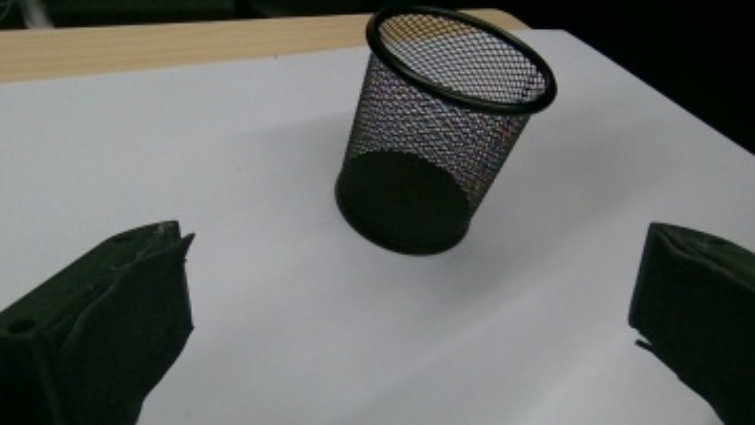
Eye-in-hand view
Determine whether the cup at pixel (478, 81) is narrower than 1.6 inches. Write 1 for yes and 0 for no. 0
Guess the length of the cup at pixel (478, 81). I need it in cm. Around 12.5 centimeters
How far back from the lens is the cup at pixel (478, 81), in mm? Around 242 millimeters
